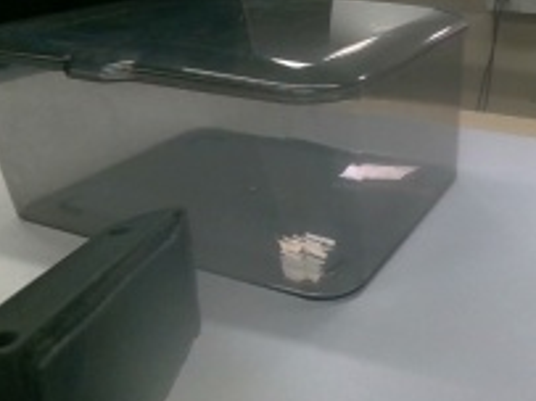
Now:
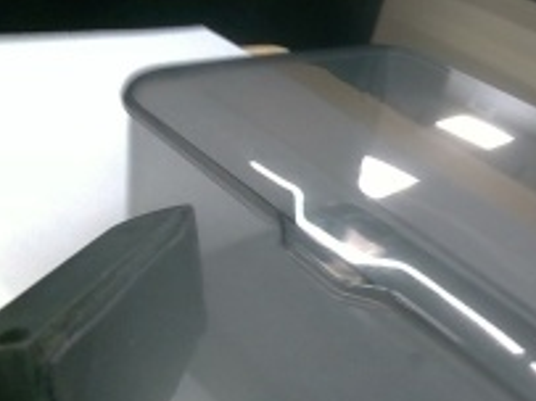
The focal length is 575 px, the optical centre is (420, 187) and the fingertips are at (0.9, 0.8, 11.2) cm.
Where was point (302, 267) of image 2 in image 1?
[87, 83]
